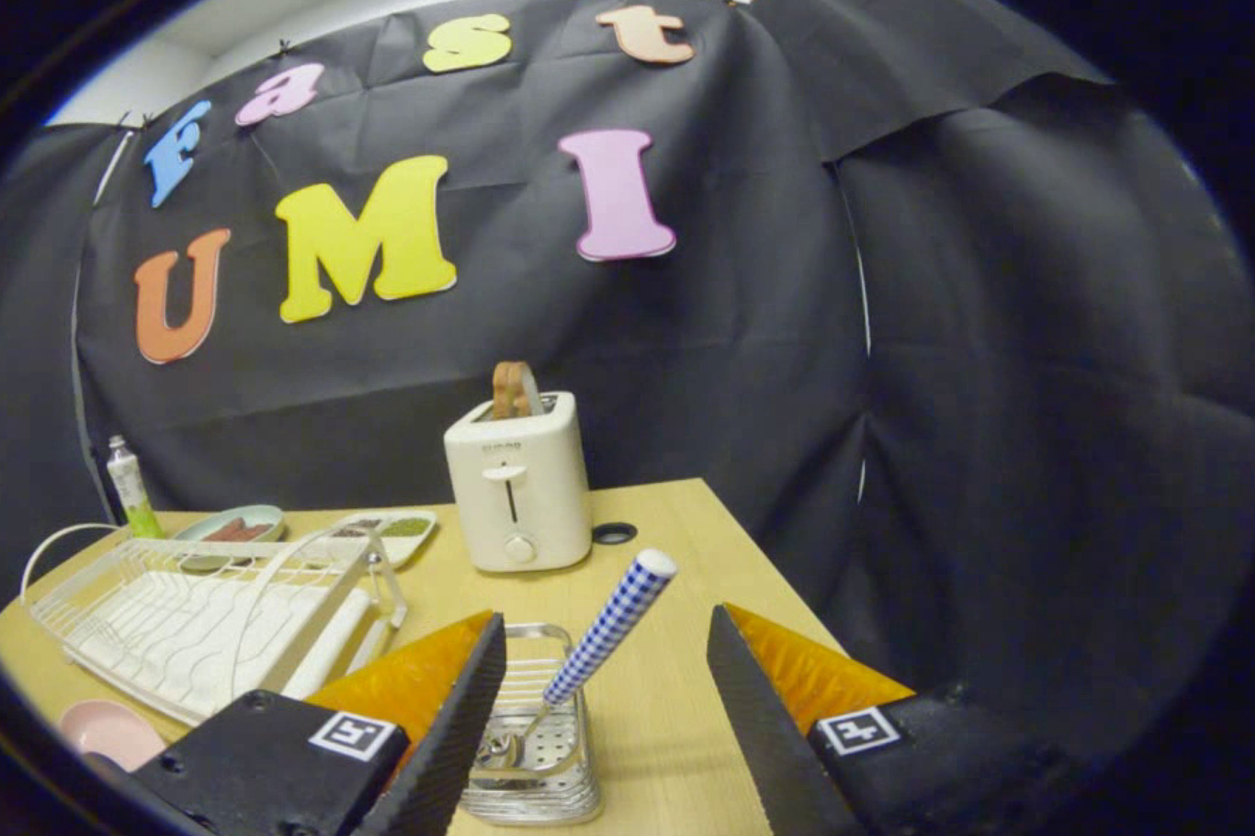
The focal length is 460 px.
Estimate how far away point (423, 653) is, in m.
0.106
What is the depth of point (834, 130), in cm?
56.0
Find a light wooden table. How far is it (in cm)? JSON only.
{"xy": [680, 767], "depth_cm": 16.8}
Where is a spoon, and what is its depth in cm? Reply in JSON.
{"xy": [595, 654], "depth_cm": 13.5}
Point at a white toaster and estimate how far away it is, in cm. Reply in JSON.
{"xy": [517, 482], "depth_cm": 39.0}
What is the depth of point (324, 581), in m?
0.389
